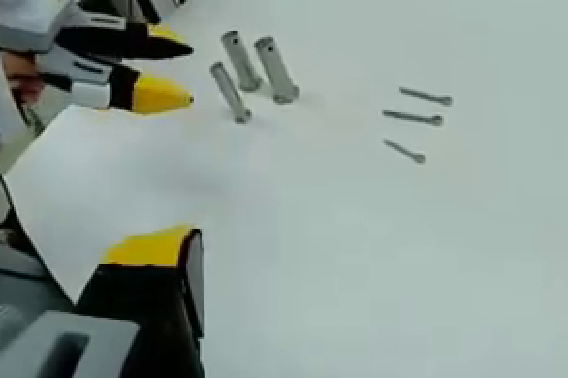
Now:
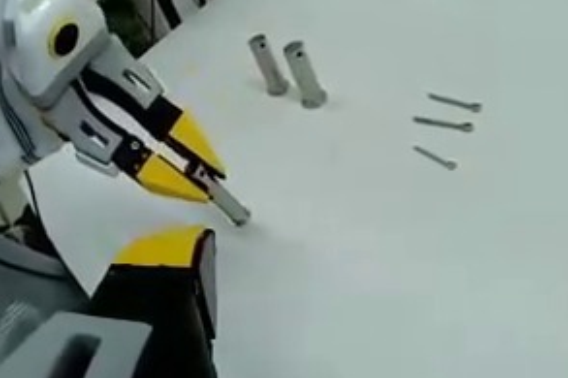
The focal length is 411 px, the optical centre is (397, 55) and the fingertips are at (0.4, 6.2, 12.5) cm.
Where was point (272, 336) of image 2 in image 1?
[251, 336]
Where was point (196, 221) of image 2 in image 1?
[180, 221]
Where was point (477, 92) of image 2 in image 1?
[449, 86]
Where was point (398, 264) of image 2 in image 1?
[370, 261]
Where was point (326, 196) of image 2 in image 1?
[299, 192]
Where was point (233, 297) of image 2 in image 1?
[219, 297]
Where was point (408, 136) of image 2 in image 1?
[378, 130]
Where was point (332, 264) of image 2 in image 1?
[306, 262]
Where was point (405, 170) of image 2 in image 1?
[376, 166]
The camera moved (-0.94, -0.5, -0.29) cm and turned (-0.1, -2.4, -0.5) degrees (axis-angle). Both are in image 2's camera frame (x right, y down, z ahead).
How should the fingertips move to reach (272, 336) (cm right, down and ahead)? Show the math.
Same point in image 1: (251, 336)
Lens distortion: too large to triangulate
Depth: about 20.6 cm
Right of the camera: about -7.9 cm
Down from the camera: about 17.8 cm
Offset = (right, down, depth) - fingertips = (-7.9, 17.8, 20.6) - (0.4, 6.2, 12.5) = (-8.3, 11.6, 8.1) cm
Would closing now pinch that exact spot? no
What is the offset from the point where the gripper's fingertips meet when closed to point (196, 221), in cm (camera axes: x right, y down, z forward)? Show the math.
Same point in image 1: (180, 221)
Lens distortion: too large to triangulate
Depth: about 29.4 cm
Right of the camera: about -16.8 cm
Down from the camera: about 14.0 cm
Offset = (right, down, depth) - fingertips = (-16.8, 14.0, 29.4) - (0.4, 6.2, 12.5) = (-17.2, 7.8, 16.9) cm
Would closing now pinch that exact spot? no
